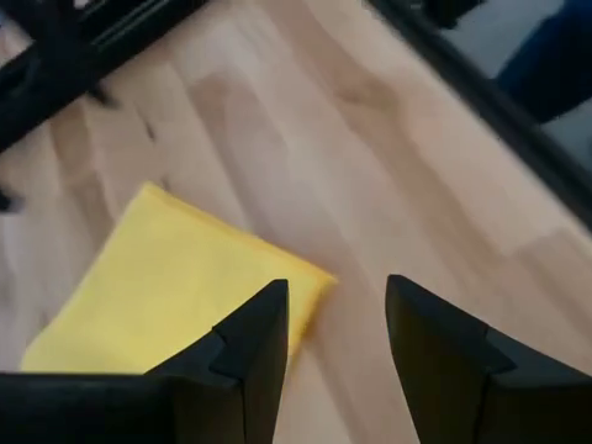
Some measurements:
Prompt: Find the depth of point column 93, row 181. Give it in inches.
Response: 12.3 in

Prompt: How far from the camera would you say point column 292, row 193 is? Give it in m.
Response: 0.246 m

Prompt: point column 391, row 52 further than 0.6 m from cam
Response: no

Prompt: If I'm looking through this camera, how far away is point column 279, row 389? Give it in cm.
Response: 8.4 cm

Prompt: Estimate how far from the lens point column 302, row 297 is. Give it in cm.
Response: 21.2 cm

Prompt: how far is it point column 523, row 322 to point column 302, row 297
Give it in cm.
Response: 10.6 cm

